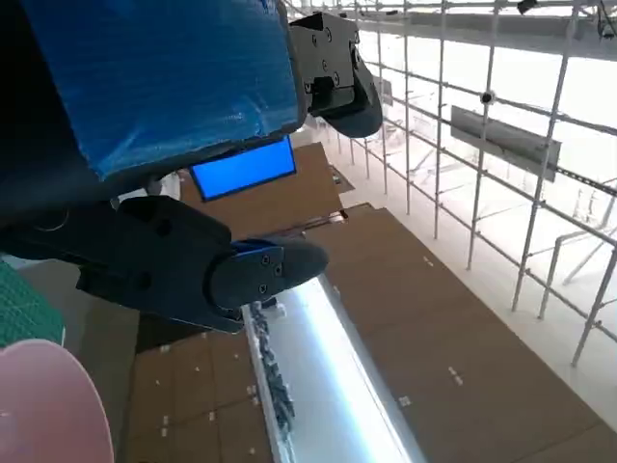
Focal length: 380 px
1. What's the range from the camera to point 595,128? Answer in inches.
100 inches
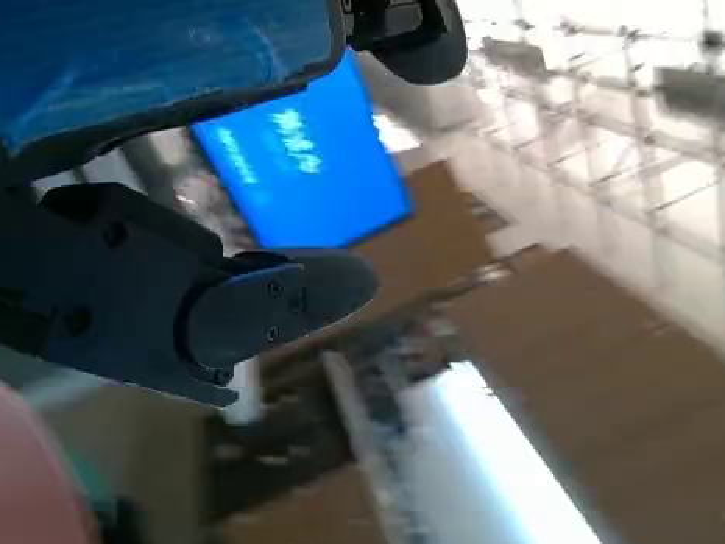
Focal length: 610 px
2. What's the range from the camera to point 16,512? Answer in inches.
14 inches
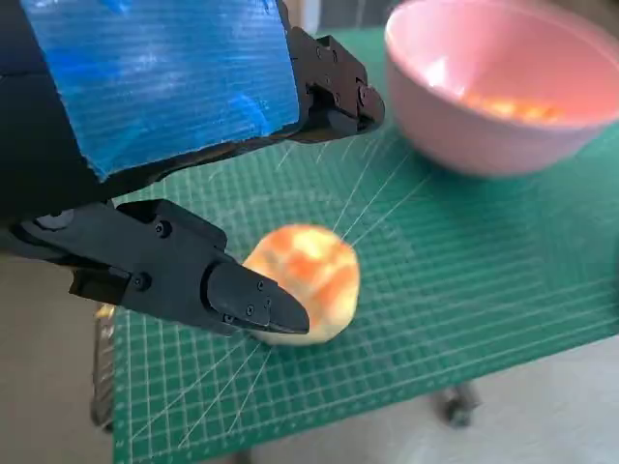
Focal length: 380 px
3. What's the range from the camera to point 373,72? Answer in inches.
17 inches
